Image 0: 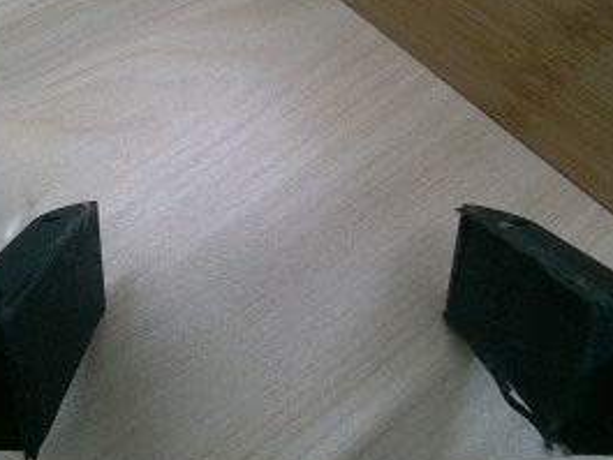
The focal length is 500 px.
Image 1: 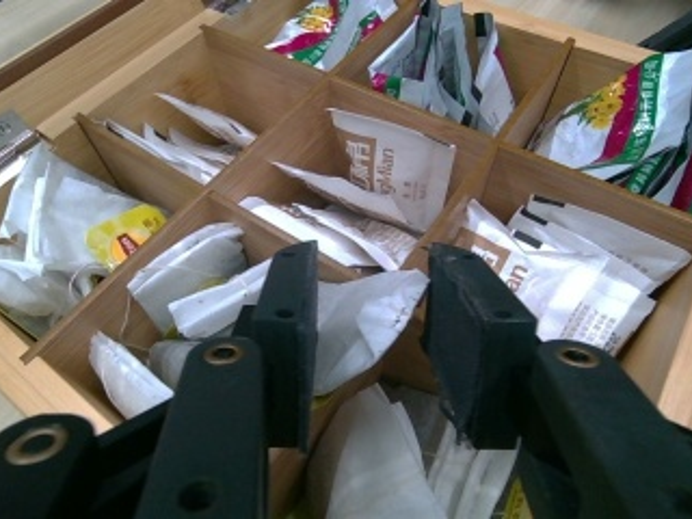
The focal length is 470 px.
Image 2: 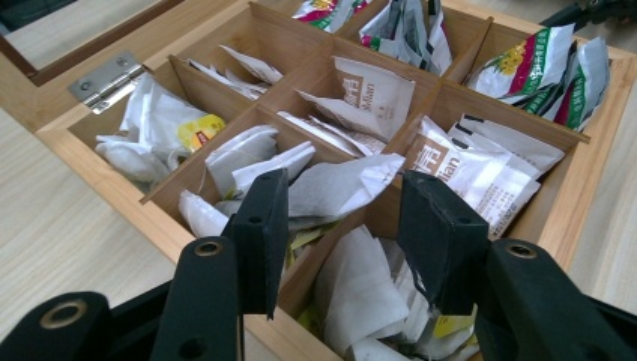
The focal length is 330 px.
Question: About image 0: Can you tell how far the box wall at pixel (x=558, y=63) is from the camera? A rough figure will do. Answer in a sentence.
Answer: Along the camera's viewing axis, the box wall at pixel (x=558, y=63) is 11 centimetres out.

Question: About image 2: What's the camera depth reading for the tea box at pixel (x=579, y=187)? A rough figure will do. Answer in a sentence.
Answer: The distance from the camera to the tea box at pixel (x=579, y=187) is 13 centimetres.

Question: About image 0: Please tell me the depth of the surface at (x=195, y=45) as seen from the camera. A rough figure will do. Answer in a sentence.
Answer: The surface at (x=195, y=45) has a depth from the camera of 14 centimetres.

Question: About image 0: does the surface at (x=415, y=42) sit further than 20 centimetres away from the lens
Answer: no

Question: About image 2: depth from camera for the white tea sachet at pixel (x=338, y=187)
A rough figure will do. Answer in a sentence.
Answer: The image puts the white tea sachet at pixel (x=338, y=187) at a depth of 12 centimetres.

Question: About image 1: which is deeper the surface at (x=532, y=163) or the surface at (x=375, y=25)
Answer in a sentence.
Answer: From the camera's viewpoint, the farther of the surface at (x=532, y=163) and the surface at (x=375, y=25) is the surface at (x=375, y=25).

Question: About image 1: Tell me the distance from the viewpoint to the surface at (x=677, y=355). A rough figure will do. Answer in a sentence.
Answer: Looking through the camera, the surface at (x=677, y=355) is about 12 centimetres away.

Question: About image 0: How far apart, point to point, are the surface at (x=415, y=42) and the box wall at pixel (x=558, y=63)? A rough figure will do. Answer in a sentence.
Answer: The box wall at pixel (x=558, y=63) lies at a distance from the surface at (x=415, y=42) of about 4 centimetres.

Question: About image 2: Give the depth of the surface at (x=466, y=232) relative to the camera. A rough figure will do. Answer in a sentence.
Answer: Looking through the camera, the surface at (x=466, y=232) is about 7 centimetres away.

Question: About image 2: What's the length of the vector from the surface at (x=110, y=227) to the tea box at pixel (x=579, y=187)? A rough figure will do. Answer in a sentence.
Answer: distance from the surface at (x=110, y=227) to the tea box at pixel (x=579, y=187) is roughly 26 centimetres

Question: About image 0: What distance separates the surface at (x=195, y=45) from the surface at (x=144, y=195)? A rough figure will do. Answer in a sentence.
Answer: Going straight from the surface at (x=195, y=45) to the surface at (x=144, y=195) covers 5 centimetres.

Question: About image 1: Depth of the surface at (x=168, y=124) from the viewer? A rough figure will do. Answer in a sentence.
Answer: The surface at (x=168, y=124) has a depth from the camera of 21 centimetres.

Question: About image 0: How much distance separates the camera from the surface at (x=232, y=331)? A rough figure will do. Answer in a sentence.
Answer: The surface at (x=232, y=331) appears at a camera distance of 10 centimetres.

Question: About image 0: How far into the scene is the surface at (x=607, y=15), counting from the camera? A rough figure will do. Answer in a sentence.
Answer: Measured from the camera, the surface at (x=607, y=15) is 10 centimetres away.

